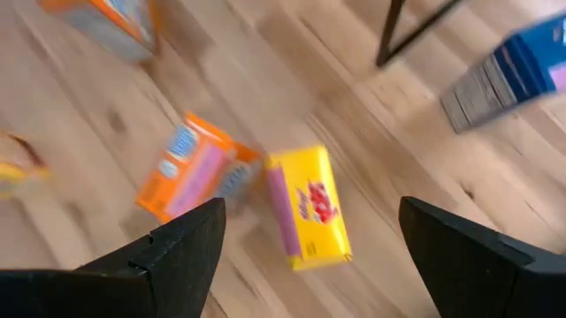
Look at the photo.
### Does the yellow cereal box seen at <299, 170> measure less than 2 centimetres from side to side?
No

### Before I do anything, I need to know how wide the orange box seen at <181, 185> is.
4.1 centimetres

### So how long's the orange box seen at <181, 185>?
7.1 centimetres

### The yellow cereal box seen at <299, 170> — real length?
7.0 centimetres

